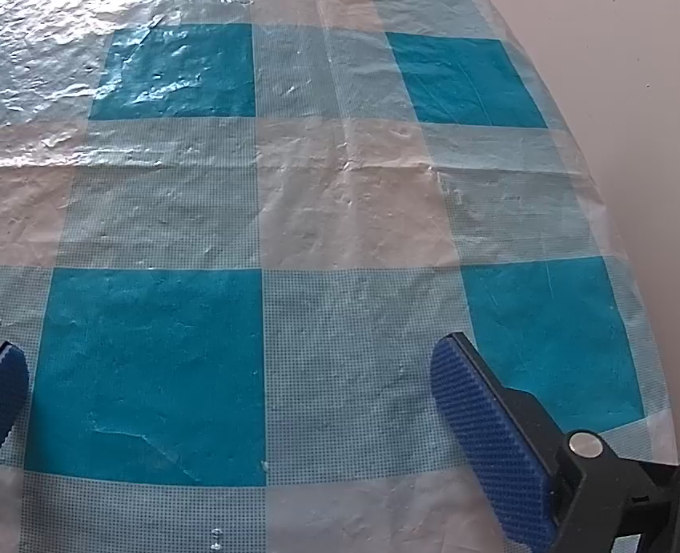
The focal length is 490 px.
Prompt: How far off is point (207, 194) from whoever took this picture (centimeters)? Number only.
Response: 13.7

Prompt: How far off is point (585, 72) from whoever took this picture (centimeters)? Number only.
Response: 46.6

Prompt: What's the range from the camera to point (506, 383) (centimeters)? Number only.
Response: 12.6

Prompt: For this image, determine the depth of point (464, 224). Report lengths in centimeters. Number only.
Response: 14.8

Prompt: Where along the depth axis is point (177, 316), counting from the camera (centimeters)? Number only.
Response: 11.8

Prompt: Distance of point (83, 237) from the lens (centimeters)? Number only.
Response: 12.3

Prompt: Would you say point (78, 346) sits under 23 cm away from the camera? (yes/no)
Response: yes

